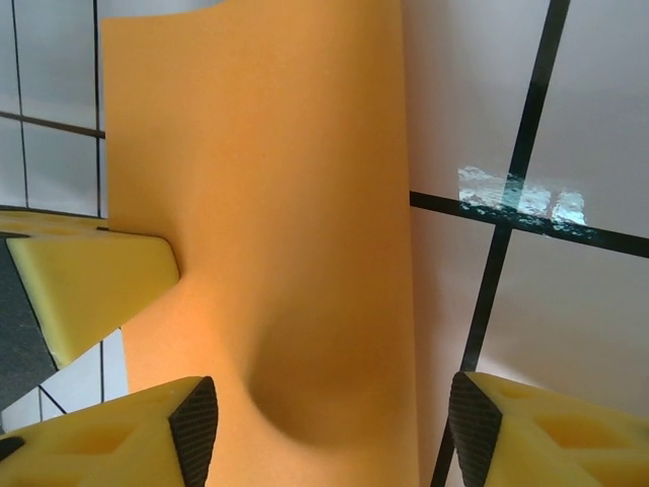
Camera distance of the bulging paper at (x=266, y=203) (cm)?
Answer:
10.9 cm
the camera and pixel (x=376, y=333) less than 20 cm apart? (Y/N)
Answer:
Y
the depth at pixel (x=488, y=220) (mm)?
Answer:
100 mm
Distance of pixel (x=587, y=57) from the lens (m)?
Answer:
0.083 m
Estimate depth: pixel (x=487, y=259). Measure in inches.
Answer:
4.0 in
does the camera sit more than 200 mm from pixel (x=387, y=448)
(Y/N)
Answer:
N
